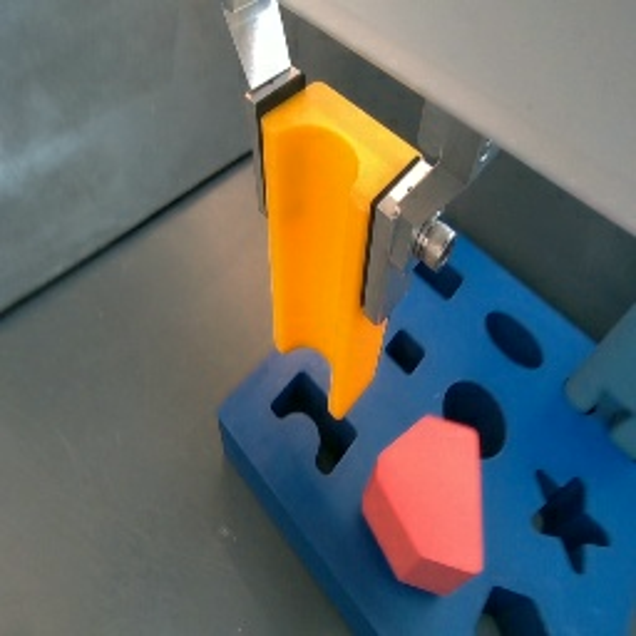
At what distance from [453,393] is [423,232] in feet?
0.641

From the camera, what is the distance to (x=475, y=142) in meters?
0.092

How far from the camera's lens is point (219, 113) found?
424 millimetres

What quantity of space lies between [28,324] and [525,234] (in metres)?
0.422

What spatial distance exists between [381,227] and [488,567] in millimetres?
181

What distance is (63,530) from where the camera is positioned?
9.97 inches

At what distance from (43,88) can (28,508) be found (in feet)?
0.869

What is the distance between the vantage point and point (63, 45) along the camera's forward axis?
34.7 centimetres

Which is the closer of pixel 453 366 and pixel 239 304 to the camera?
pixel 453 366

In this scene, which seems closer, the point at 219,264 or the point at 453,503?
the point at 453,503

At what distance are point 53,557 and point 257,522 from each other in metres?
0.130

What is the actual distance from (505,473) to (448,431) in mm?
75

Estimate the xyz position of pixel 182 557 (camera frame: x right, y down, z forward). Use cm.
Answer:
(-8.4, 11.8, 25.2)

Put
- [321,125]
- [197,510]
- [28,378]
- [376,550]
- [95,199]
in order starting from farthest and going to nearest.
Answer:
[95,199] → [28,378] → [197,510] → [376,550] → [321,125]

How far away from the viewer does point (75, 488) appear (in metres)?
0.266

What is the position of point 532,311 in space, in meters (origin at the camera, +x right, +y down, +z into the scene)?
(0.175, -0.004, 0.303)

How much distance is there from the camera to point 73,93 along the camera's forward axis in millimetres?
350

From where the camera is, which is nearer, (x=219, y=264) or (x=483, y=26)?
(x=483, y=26)

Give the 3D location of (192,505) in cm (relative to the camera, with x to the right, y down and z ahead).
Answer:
(-8.2, 9.8, 26.7)

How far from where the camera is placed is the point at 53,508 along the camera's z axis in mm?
259

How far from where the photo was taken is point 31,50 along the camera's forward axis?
13.18 inches

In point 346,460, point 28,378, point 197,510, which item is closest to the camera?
point 346,460

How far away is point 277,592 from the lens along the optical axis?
0.247 meters
